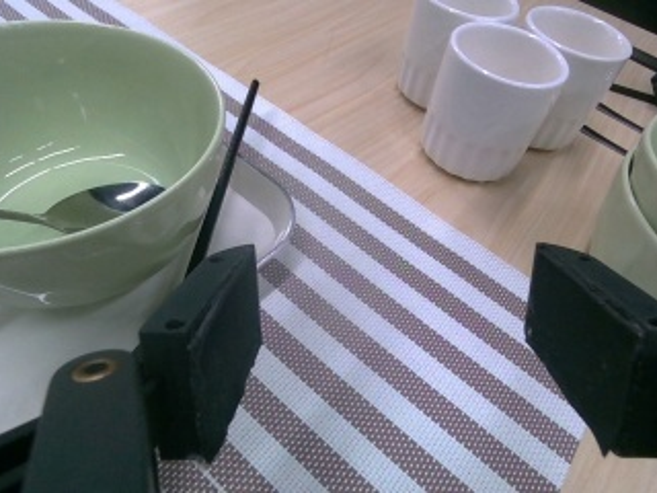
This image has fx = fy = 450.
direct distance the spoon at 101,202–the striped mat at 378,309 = 12.4 centimeters
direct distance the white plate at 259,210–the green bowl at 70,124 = 9.2 centimeters
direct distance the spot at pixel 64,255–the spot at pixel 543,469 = 17.9 centimeters
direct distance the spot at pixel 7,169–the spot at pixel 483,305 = 22.0 centimeters
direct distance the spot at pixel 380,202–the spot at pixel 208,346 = 18.2 centimeters
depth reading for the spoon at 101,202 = 18.2 centimeters
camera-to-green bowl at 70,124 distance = 20.7 centimeters
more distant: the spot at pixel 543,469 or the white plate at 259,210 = the white plate at 259,210
